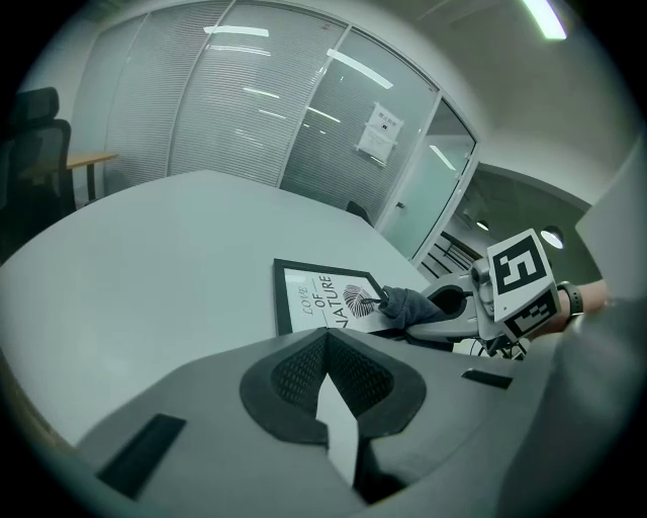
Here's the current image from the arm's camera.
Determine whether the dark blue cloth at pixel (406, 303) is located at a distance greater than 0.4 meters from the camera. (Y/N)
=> N.
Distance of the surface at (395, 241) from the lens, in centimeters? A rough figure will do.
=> 248 centimeters.
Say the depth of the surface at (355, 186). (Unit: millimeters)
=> 1477 millimeters.
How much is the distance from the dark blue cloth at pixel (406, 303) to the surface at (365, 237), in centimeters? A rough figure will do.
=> 47 centimeters.
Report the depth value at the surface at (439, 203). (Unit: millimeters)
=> 1928 millimeters.
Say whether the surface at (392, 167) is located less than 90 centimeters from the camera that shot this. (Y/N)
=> N.
